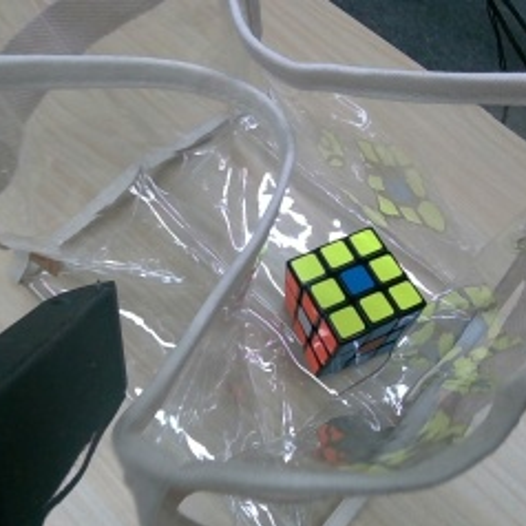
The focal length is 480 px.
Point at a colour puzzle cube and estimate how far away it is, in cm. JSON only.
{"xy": [354, 303], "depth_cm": 25.7}
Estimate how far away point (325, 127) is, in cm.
38.0
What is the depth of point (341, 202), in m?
0.351
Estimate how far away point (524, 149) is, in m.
0.390
